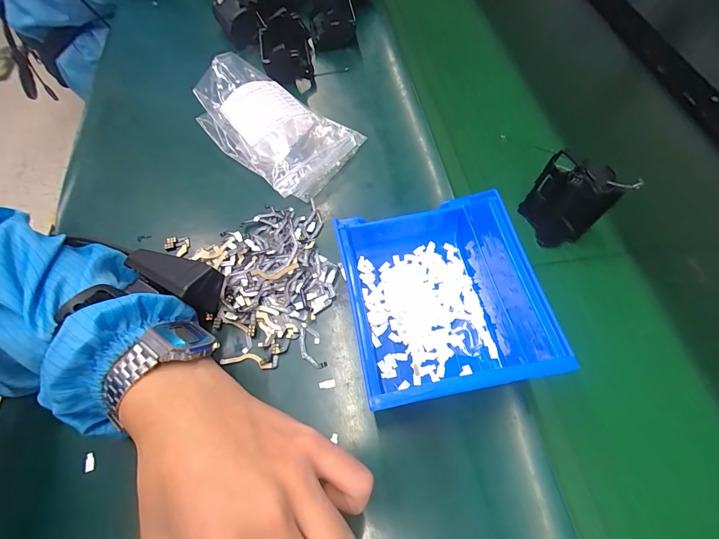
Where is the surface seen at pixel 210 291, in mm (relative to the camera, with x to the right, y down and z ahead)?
(-108, 16, 255)

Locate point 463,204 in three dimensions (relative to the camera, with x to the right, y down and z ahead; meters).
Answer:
(0.078, -0.049, 0.263)

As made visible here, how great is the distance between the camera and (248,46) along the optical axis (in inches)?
17.19

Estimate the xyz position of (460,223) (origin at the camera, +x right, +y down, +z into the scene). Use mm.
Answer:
(80, -36, 274)

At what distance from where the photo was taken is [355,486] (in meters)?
0.182

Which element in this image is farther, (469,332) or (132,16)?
(132,16)

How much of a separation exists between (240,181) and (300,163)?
65 millimetres

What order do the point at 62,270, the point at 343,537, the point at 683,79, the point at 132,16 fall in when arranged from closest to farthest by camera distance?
the point at 343,537
the point at 62,270
the point at 683,79
the point at 132,16

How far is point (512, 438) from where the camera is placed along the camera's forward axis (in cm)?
22.3

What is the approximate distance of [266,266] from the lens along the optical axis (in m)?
0.281

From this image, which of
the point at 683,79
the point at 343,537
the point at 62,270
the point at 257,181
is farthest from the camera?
the point at 683,79

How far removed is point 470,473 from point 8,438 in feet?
1.025

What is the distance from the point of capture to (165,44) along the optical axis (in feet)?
2.063

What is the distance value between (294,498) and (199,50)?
0.734 meters

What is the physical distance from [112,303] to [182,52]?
633 mm

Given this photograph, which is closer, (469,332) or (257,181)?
(469,332)

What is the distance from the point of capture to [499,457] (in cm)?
21.9

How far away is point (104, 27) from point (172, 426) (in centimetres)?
74.4

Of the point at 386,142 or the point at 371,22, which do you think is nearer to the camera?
the point at 386,142

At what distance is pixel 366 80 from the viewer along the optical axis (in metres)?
0.406

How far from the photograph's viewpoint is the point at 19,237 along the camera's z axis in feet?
0.773

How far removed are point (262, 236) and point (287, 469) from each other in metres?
0.189

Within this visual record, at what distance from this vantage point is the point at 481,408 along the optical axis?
229 mm
